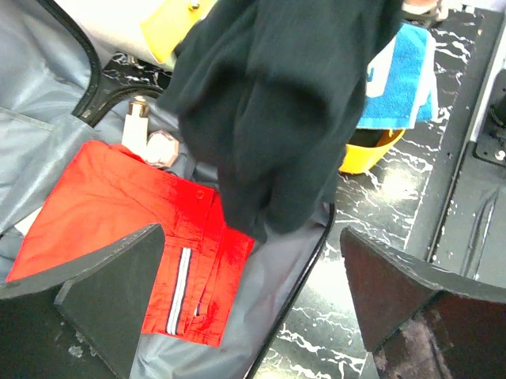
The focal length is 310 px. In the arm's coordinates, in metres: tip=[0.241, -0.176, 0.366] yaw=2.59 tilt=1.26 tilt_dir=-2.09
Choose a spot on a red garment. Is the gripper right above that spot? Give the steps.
Red garment: at (107, 195)
Spot straight below the gripper: (274, 287)
Gap right in the picture ≈ -0.247 m
Gap up in the picture ≈ 0.131 m
Picture right, in the arm's axes = (cos(yaw), sin(yaw)) = (cos(2.59), sin(2.59)) = (-0.852, 0.524)
Picture up, in the arm's axes = (-sin(yaw), cos(yaw)) = (-0.524, -0.852)
Move = gap right × picture right + gap up × picture up = -0.247 × (-0.852, 0.524) + 0.131 × (-0.524, -0.852) = (0.142, -0.241) m
Target = tip + move = (0.241, -0.176) + (0.142, -0.241) = (0.383, -0.417) m
Distance to move = √(0.142² + (-0.241)²) = 0.280 m
Lined up (within 0.02 m)? 0.280 ≥ 0.02, so no
